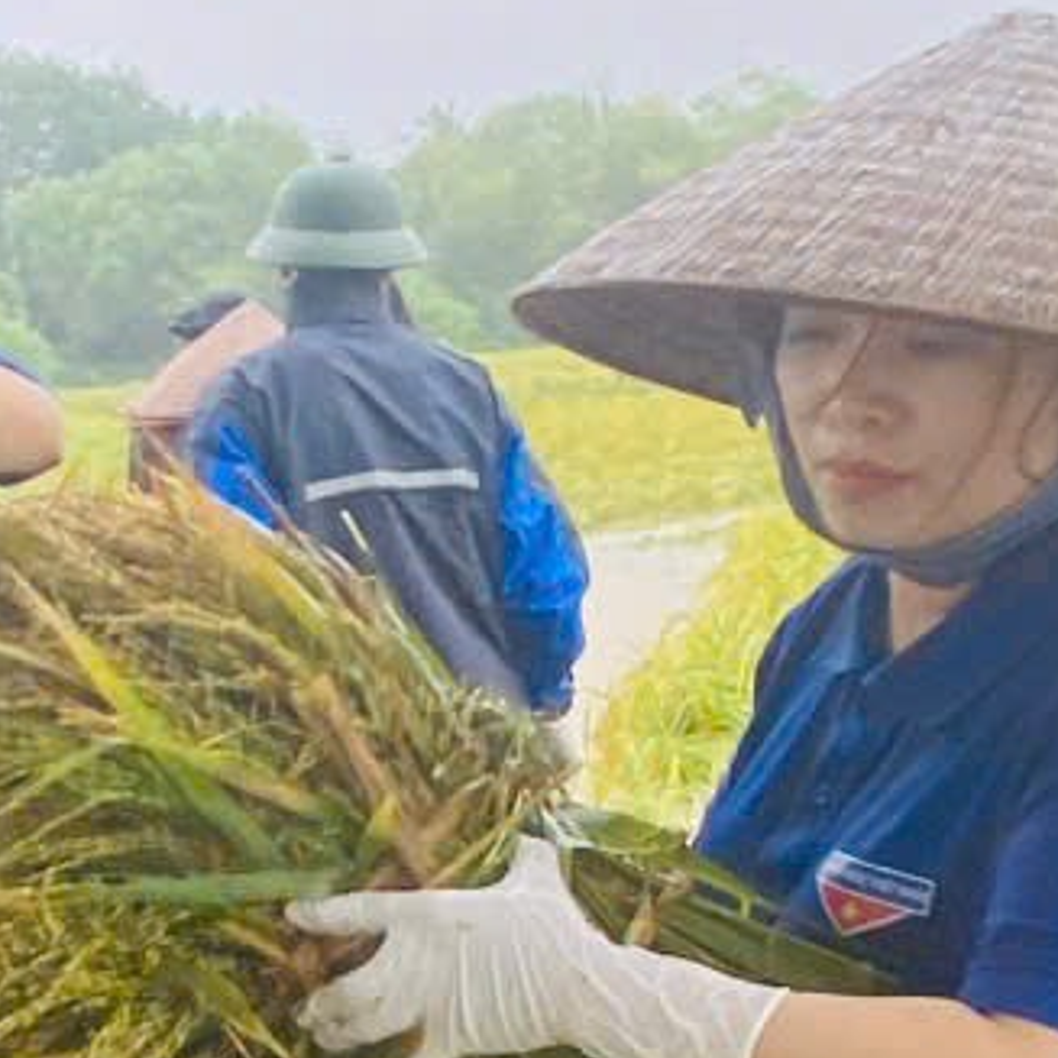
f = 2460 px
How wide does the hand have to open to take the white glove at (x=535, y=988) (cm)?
Somewhere near 9.0 centimeters.
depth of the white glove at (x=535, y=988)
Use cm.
It's about 111.5 centimeters away.
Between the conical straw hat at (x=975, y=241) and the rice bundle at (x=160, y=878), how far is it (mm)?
That's roughly 537 millimeters.
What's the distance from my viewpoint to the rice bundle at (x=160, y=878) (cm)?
The camera is 109.6 centimeters from the rice bundle at (x=160, y=878).
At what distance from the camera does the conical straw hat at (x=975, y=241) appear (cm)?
It's about 123.9 centimeters away.
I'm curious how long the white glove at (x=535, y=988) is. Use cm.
Around 22.1 centimeters long.
